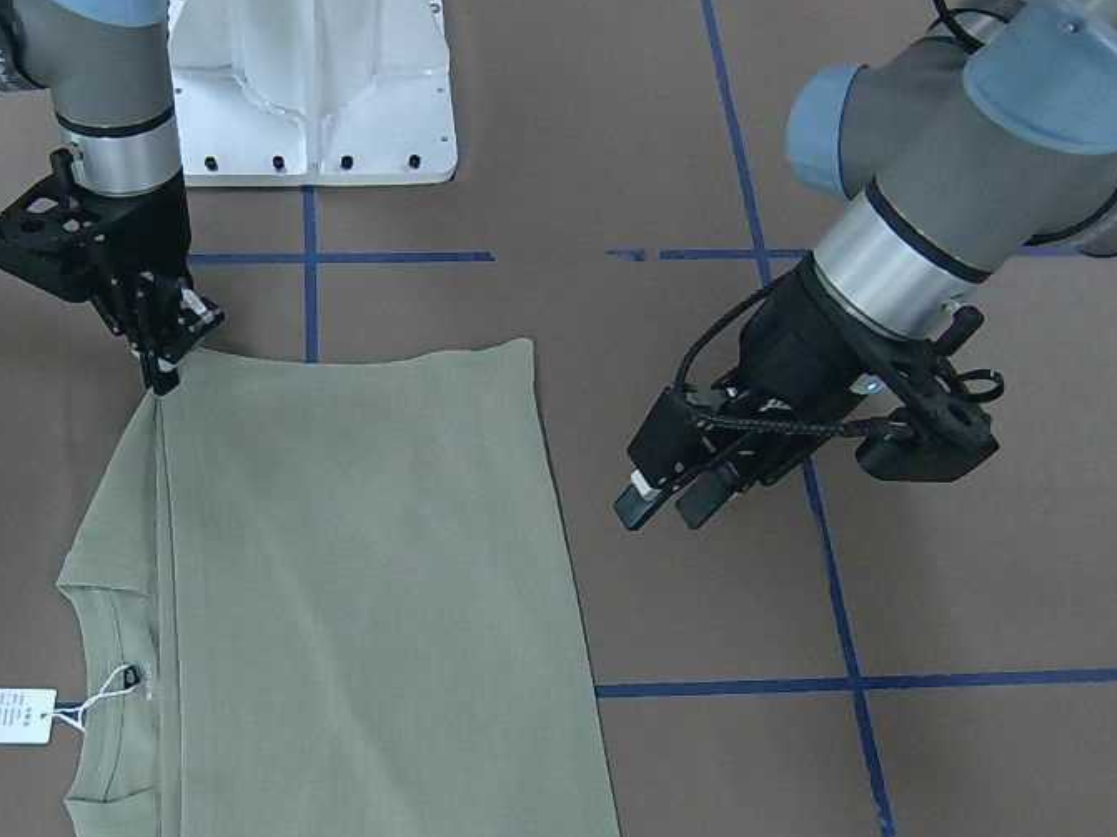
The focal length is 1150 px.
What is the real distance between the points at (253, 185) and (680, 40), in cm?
45.6
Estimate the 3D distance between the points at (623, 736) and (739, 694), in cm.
9.5
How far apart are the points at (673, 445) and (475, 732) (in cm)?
29.0
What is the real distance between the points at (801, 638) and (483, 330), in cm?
35.9
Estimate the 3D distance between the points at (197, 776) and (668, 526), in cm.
41.1
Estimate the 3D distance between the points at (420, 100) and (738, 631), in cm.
56.7
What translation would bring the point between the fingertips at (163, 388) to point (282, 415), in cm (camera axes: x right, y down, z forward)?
9.1, 1.9, 1.4
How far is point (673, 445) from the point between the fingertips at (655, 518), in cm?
9.9
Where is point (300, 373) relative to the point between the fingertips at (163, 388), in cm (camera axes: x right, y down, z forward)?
10.4, -1.7, 3.4
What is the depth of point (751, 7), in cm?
115.2
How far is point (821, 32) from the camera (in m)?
1.137
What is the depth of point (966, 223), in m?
0.526
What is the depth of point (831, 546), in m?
0.909
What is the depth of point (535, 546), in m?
0.879
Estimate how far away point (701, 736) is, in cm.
83.8
